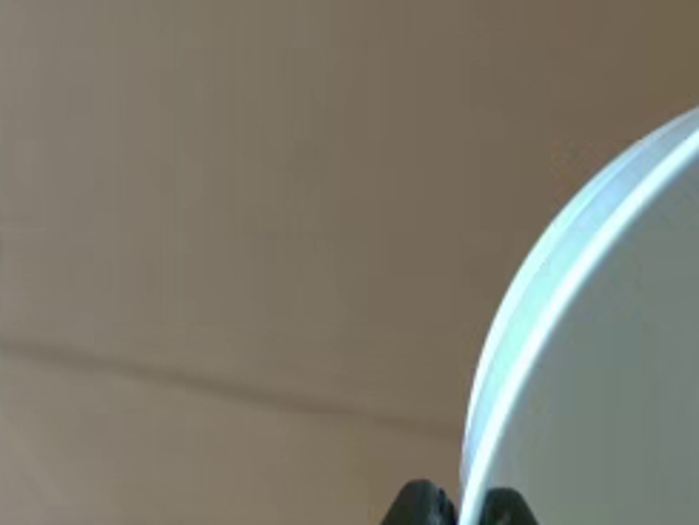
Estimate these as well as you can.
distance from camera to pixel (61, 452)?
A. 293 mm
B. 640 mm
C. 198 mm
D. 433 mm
D
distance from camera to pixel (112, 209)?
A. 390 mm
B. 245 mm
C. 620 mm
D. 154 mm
A
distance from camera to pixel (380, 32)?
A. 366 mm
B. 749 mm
A
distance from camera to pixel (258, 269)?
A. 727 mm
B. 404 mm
B
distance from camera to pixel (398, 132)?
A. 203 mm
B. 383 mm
B
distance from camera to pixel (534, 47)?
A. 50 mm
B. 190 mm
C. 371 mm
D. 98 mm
C
